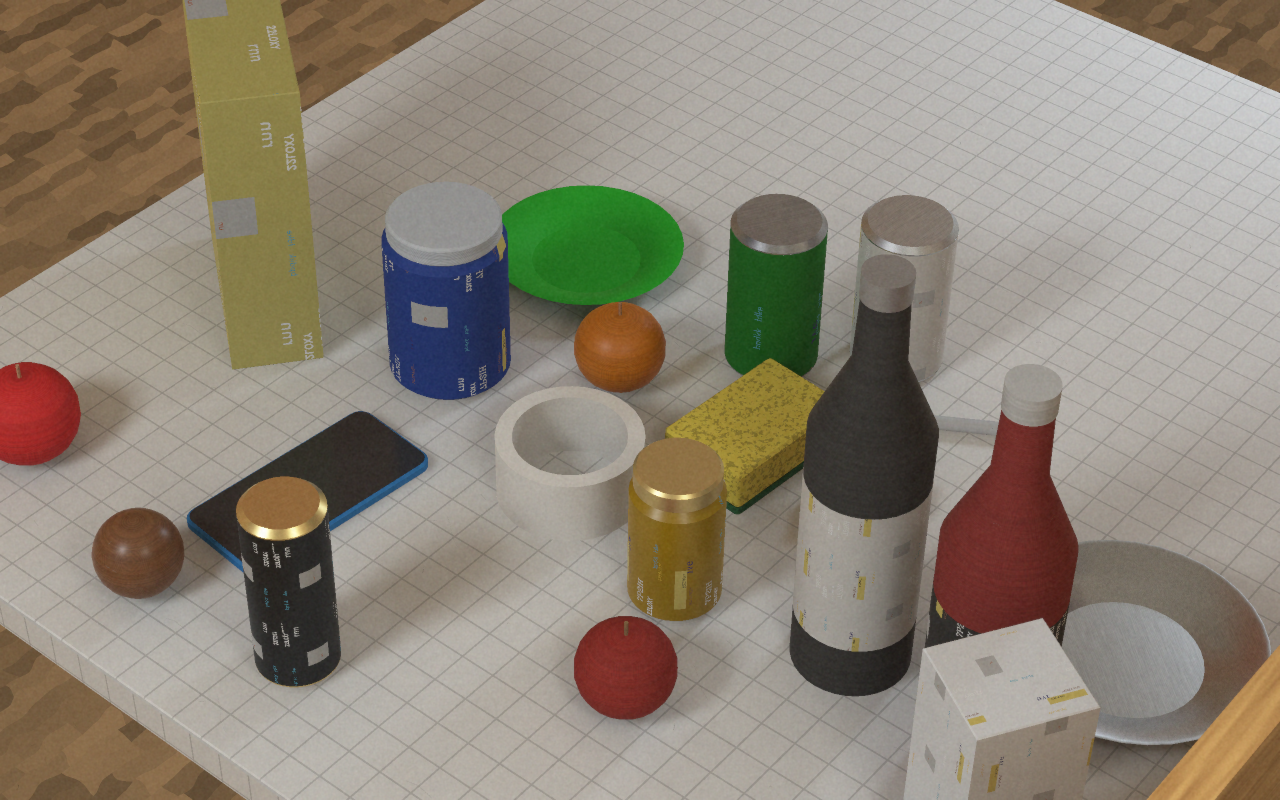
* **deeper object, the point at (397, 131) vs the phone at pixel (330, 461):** the point at (397, 131)
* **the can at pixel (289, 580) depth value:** 1.47m
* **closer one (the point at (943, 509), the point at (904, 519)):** the point at (904, 519)
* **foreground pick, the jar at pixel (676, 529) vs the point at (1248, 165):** the jar at pixel (676, 529)
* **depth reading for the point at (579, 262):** 1.85m
